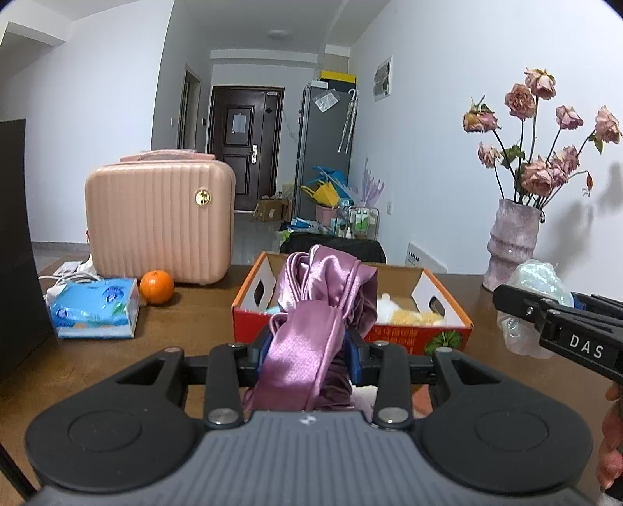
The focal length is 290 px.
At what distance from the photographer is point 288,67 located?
3955 millimetres

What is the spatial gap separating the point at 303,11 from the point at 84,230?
10.942 ft

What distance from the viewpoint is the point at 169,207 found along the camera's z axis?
18.65 inches

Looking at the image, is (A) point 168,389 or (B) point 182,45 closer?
(A) point 168,389

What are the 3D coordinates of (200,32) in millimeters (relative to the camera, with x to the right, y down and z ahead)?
(-1433, -2998, 2742)

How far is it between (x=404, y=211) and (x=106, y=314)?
170.8cm

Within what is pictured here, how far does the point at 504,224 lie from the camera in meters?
0.601

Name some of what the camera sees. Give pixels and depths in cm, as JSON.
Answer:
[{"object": "table", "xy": [195, 323], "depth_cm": 42.9}, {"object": "round orange", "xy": [157, 287], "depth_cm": 44.5}, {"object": "soft blue plastic tissue pack", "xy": [95, 310], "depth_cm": 33.1}, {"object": "open cardboard box", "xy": [444, 339], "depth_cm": 35.8}, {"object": "bunched mauve satin cloth", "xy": [312, 308], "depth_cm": 13.3}, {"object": "dark panelled door", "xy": [243, 142], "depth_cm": 439.2}]

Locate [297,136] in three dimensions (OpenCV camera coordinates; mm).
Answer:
(-201, -2031, 4457)

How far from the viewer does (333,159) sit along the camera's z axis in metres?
2.990

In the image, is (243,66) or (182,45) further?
(243,66)

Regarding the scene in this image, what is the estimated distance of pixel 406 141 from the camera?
5.588ft

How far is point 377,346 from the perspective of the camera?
0.107 meters

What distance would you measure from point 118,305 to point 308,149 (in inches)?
112.81

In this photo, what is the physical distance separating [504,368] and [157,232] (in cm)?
64.3

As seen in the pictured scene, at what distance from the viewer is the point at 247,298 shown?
409 mm

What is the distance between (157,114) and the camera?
2252mm

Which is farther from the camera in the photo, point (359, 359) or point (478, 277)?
point (478, 277)
